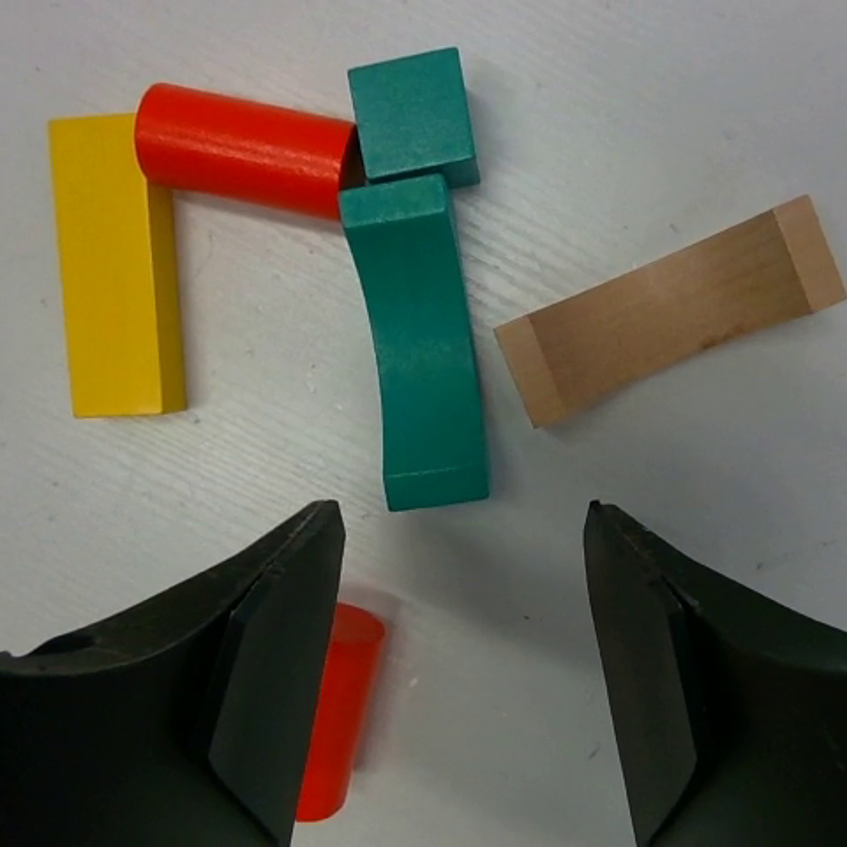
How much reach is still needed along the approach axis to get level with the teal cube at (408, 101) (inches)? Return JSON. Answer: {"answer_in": 2.8}
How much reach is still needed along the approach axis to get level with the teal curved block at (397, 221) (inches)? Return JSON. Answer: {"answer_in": 2.1}
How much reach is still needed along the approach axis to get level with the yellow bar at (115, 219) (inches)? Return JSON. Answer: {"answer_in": 2.6}
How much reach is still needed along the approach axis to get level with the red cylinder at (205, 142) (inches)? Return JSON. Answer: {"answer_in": 2.7}
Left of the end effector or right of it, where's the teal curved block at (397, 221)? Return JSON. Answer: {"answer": "left"}
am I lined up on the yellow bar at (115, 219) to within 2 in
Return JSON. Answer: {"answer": false}
